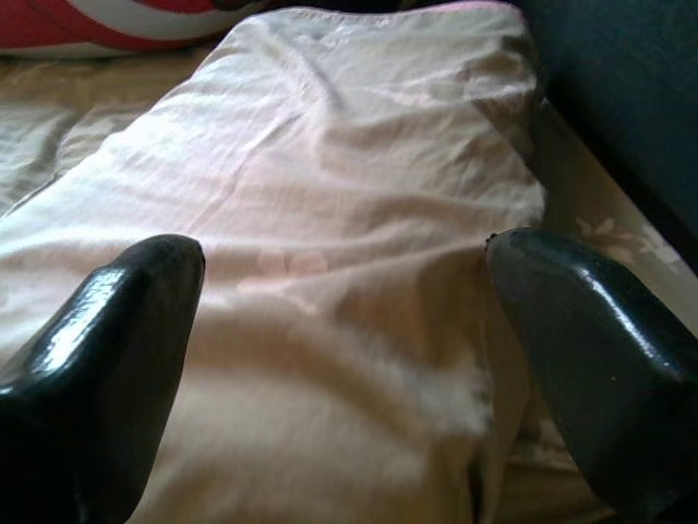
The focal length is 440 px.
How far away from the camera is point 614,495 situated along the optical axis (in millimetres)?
67

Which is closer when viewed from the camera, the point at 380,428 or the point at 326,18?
the point at 380,428

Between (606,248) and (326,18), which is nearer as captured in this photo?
(606,248)

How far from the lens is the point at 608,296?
0.07m

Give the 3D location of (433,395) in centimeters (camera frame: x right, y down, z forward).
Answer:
(3.8, 5.9, 18.5)

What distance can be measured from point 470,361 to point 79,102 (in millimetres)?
669

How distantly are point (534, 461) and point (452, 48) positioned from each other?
14.10 inches

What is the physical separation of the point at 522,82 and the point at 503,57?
0.101 feet

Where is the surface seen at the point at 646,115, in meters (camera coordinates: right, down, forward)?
(0.290, -0.136, 0.414)

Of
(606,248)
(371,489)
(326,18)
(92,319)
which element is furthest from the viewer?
(326,18)

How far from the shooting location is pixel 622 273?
0.07 metres

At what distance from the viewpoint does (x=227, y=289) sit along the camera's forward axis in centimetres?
22.1

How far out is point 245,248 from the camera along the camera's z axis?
0.24m

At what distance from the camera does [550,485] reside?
0.930 feet

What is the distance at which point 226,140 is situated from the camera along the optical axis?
346 millimetres

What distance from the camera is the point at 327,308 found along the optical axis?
0.617 feet

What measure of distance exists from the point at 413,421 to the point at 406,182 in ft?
0.50

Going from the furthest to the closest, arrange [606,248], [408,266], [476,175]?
[606,248] → [476,175] → [408,266]

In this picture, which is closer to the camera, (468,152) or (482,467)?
(482,467)

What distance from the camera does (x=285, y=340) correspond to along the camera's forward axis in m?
0.19

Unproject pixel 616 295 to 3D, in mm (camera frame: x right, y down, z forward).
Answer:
(42, 6, 67)

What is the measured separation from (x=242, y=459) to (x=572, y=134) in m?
0.52

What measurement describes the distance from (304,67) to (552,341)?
1.343 ft
